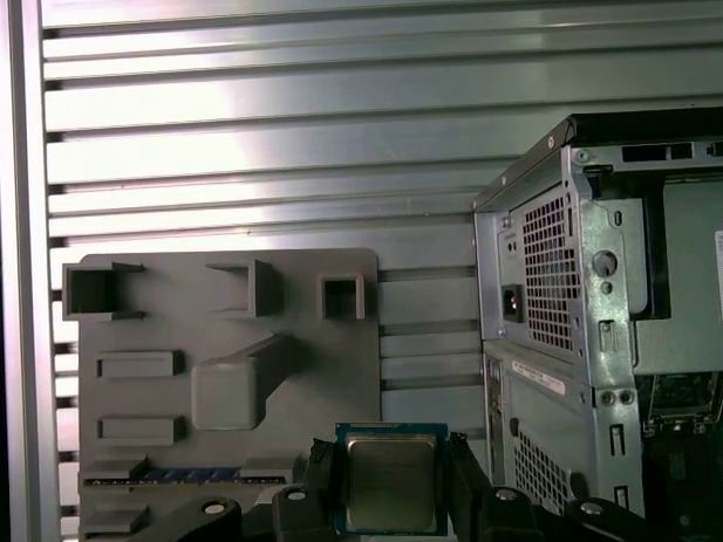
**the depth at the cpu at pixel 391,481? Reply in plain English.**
The cpu at pixel 391,481 appears at a camera distance of 0.147 meters.

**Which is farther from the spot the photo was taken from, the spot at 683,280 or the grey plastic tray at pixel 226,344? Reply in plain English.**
From the camera's viewpoint, the farther of the spot at 683,280 and the grey plastic tray at pixel 226,344 is the grey plastic tray at pixel 226,344.

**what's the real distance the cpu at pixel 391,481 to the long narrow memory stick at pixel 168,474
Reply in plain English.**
The actual distance between the cpu at pixel 391,481 and the long narrow memory stick at pixel 168,474 is close to 0.236 meters.

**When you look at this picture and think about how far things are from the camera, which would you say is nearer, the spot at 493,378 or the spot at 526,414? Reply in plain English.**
Between the spot at 493,378 and the spot at 526,414, the one closer to the camera is the spot at 526,414.

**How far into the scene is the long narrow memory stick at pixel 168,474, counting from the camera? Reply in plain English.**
The distance between the lens and the long narrow memory stick at pixel 168,474 is 0.318 meters.

